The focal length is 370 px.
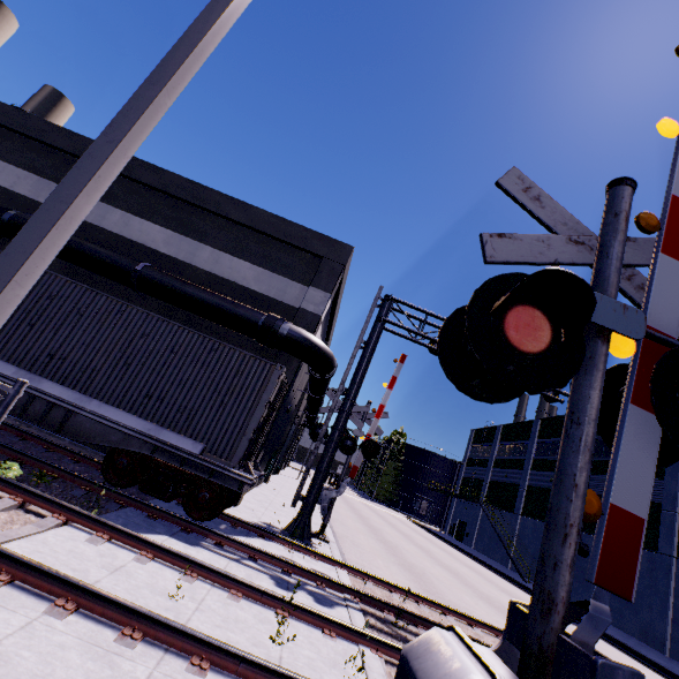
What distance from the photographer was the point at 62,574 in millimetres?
4155

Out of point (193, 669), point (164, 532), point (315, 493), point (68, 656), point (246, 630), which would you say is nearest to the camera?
point (68, 656)

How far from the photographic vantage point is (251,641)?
4.77 meters

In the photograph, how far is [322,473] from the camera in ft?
39.0

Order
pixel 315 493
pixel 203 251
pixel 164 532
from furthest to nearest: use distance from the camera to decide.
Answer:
1. pixel 203 251
2. pixel 315 493
3. pixel 164 532

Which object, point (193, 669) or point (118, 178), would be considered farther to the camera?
point (118, 178)

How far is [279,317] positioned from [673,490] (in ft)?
86.5

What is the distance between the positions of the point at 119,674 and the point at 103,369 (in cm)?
709

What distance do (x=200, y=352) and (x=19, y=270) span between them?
6.92 m

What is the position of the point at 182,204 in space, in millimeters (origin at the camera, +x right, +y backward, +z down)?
(-6648, -15888, -5729)

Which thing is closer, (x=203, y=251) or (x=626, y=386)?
(x=626, y=386)

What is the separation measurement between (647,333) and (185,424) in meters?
8.75

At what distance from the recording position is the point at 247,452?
9.30 metres

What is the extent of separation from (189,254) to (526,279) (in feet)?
50.4

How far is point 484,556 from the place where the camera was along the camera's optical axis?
1498 inches

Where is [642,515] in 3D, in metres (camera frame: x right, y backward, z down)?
(1.81, -2.15, 1.05)

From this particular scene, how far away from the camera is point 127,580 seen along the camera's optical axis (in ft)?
16.6

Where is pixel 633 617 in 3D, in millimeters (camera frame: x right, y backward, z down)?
(17721, -21705, 16742)

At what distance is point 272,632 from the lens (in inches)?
205

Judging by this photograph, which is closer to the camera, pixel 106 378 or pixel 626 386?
pixel 626 386

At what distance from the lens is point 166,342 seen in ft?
30.5

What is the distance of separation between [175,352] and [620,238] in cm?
904

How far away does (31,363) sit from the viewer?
8849mm
